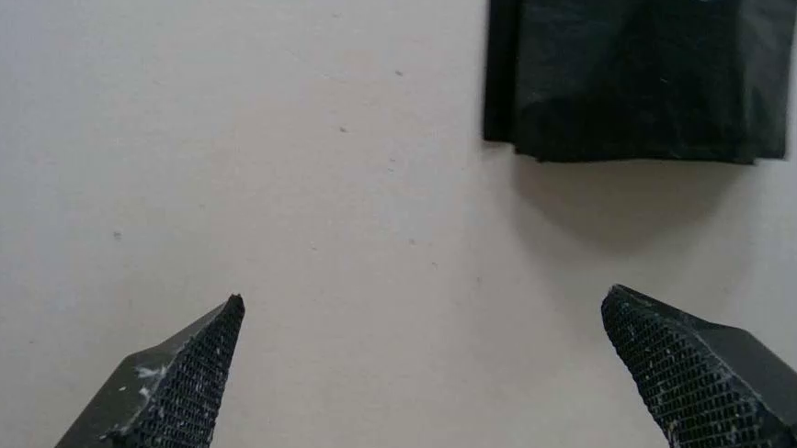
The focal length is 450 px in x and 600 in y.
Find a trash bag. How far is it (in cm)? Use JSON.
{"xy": [641, 43], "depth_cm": 39.2}
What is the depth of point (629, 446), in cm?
56.2
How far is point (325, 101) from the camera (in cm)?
47.6
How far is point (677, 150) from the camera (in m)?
0.418
